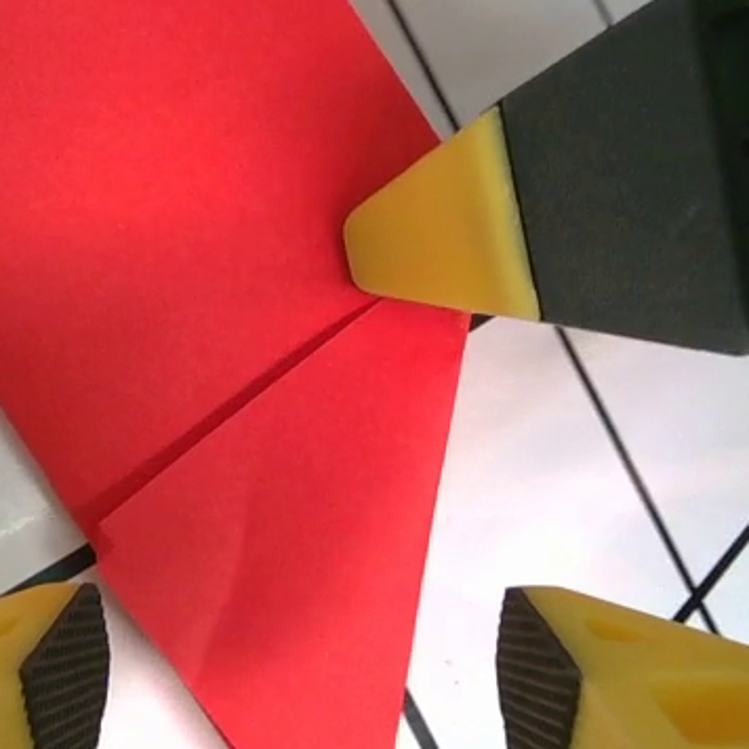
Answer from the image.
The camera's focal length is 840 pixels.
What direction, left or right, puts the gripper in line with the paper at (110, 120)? left
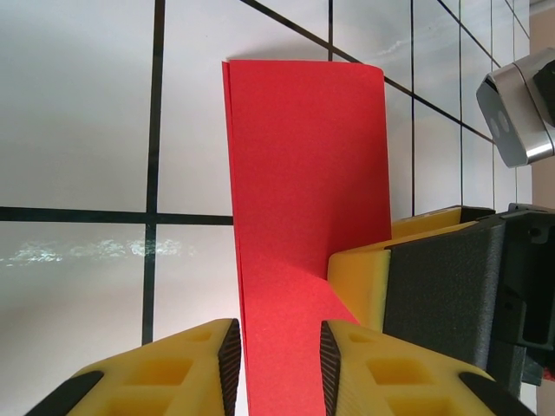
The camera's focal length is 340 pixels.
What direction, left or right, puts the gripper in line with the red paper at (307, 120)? right
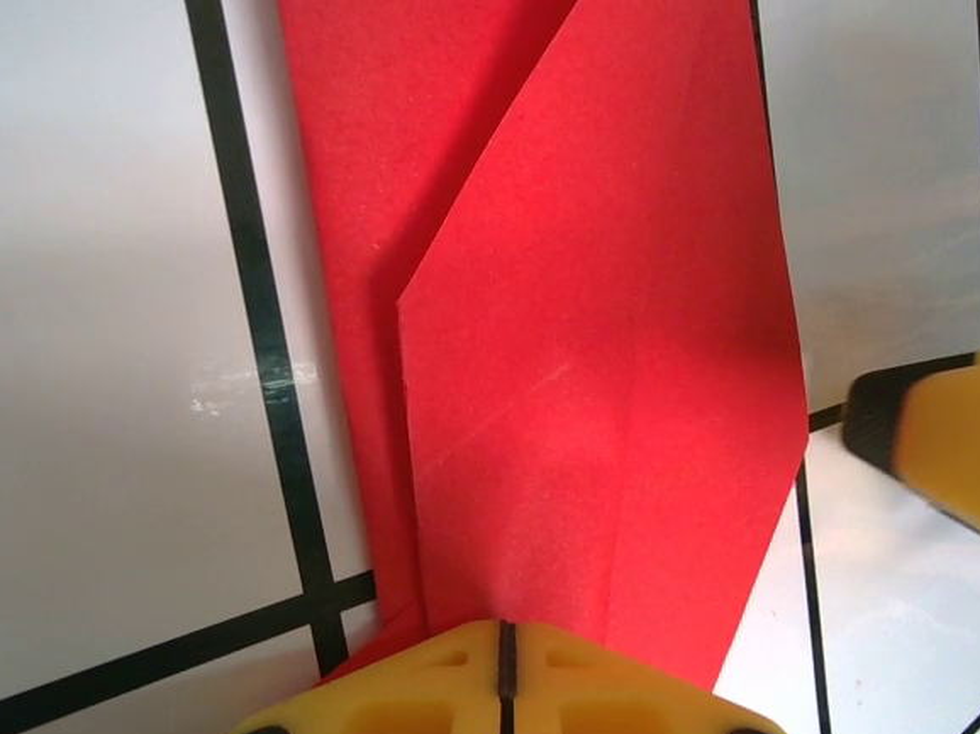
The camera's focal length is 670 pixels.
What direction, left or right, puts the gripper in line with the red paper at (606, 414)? right
